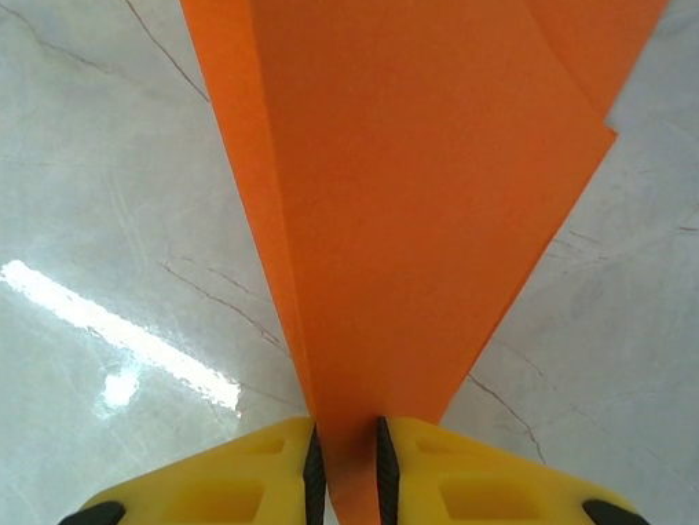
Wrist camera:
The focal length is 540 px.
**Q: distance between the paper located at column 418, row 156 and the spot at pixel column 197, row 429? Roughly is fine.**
Roughly 67mm.

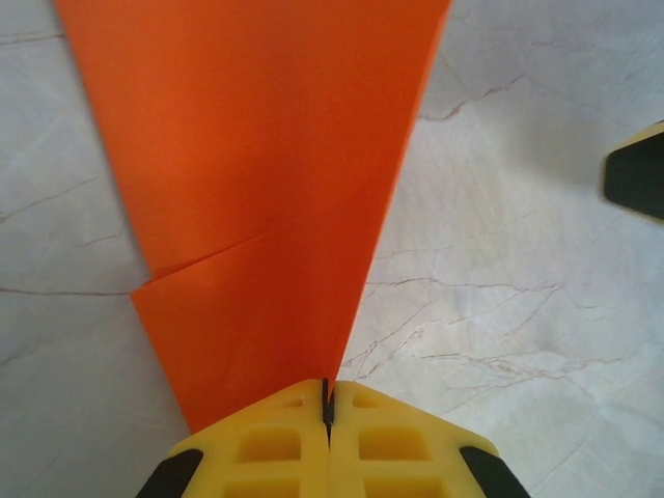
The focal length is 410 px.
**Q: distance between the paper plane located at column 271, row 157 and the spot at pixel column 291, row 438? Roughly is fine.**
Roughly 63mm.

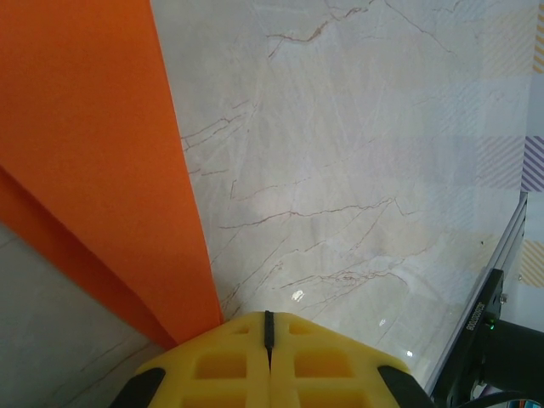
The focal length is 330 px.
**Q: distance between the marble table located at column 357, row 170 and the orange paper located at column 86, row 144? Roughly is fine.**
Roughly 100mm.

